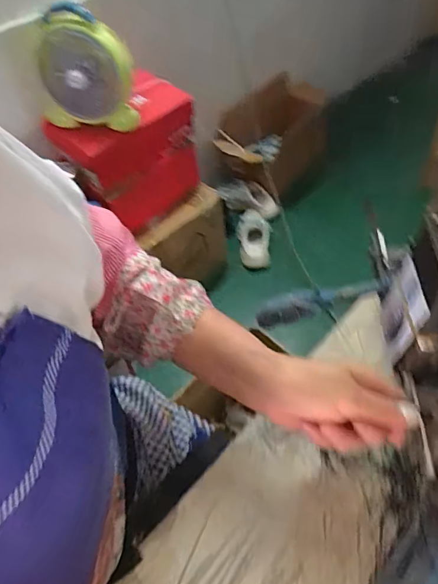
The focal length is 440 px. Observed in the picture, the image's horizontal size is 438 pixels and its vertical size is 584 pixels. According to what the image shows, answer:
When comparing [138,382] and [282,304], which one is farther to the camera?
[138,382]

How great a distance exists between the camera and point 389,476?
40.7 centimetres

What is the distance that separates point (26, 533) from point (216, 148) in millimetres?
1374

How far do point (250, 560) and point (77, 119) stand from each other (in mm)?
993

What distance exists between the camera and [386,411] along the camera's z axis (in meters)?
0.345

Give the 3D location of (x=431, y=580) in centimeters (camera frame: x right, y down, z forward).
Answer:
(15.4, 20.8, 31.8)

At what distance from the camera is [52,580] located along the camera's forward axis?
250mm

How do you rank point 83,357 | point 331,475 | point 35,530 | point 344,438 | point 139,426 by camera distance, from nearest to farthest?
point 35,530 < point 83,357 < point 344,438 < point 331,475 < point 139,426

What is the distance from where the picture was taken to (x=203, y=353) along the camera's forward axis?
1.254ft

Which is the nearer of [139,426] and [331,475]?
[331,475]

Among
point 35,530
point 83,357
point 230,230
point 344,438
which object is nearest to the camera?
point 35,530

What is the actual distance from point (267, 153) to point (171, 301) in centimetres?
145.3

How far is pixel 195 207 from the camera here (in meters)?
1.269

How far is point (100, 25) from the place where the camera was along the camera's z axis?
90.9cm

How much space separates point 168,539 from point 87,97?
3.026 ft

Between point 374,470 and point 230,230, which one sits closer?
point 374,470

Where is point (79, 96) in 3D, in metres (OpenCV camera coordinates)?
(-0.317, -0.446, 0.989)

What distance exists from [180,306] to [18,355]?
18.6 cm

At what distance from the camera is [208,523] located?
1.294ft

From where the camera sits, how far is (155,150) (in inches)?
44.62

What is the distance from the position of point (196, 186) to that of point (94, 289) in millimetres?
988

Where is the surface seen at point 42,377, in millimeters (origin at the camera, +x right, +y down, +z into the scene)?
(-91, 44, 229)

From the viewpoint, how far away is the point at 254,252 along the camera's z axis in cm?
146.3
